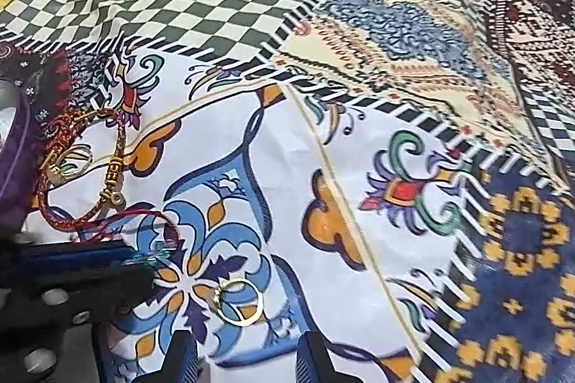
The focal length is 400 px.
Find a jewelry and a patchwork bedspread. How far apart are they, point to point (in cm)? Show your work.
Jewelry: pixel (234, 281), depth ≈ 15.6 cm
Patchwork bedspread: pixel (380, 111), depth ≈ 15.9 cm
Difference in the image plane ≈ 9.7 cm
Depth difference = 15.9 - 15.6 = 0.3 cm
Straight-line distance = √(difference in the image plane² + depth difference²) = √(9.7² + 0.3²) = 9.7 cm
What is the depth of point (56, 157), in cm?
19.0
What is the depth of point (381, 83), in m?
0.173
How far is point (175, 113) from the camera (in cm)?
17.2
